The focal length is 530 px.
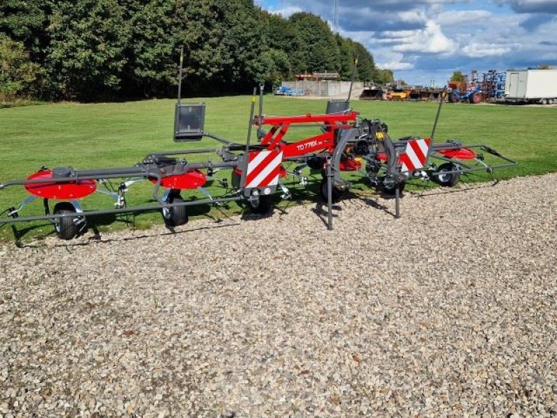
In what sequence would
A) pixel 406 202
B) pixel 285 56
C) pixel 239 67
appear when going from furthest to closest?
pixel 285 56, pixel 239 67, pixel 406 202

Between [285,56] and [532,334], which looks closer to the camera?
[532,334]

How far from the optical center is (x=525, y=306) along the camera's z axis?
5.63m

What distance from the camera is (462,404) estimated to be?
403 centimetres

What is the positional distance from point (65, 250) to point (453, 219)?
603 centimetres

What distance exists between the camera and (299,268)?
21.8 feet

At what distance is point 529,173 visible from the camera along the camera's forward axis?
12805mm

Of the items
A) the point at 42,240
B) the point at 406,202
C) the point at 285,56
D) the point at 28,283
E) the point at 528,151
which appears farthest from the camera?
the point at 285,56

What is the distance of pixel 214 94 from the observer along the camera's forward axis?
195 ft

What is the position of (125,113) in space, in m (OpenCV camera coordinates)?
(-9.62, -5.98, 33.56)

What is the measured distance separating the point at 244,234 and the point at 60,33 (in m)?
39.7

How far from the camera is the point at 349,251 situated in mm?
7254

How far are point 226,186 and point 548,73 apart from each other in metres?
43.7

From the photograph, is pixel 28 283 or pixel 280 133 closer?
pixel 28 283

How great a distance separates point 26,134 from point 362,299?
19754mm

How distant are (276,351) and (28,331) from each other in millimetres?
2379

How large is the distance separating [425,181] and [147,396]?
8.77 metres

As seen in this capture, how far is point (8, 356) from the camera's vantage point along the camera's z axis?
4.64m

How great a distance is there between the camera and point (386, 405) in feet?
13.2

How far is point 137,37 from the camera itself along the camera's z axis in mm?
47875

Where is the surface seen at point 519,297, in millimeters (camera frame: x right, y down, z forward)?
(2652, 968, 5863)

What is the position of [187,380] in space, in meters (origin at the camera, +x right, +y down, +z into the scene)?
(-0.74, 1.38, 4.32)

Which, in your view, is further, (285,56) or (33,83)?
(285,56)
